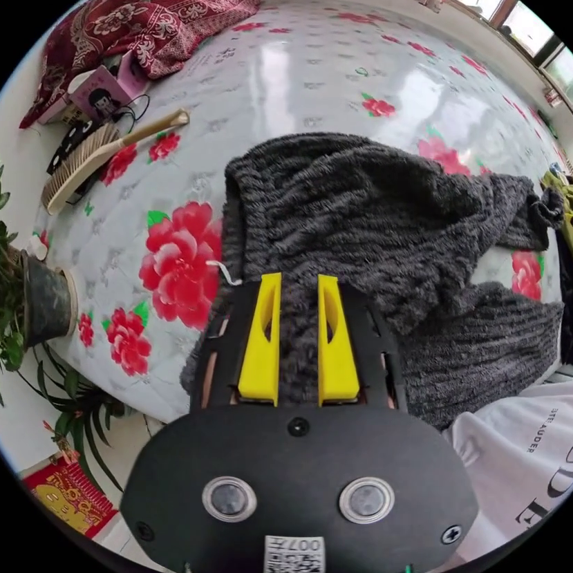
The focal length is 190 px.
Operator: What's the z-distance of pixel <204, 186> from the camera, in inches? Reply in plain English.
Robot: The distance from the camera to pixel <204, 186> is 11.5 inches.
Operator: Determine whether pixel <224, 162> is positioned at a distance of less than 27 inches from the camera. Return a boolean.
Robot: true
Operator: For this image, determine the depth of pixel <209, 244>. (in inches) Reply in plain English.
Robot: The z-distance from the camera to pixel <209, 244> is 11.4 inches.
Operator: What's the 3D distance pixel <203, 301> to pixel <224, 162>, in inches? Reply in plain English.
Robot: Taking depth into account, pixel <203, 301> and pixel <224, 162> are 9.5 inches apart.
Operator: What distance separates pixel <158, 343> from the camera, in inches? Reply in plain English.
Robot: The camera depth at pixel <158, 343> is 11.6 inches.
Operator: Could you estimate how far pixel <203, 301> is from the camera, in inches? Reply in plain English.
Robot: Seen from the camera, pixel <203, 301> lies at a depth of 11.3 inches.
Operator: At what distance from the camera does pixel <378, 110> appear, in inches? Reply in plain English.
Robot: The camera depth at pixel <378, 110> is 11.0 inches.
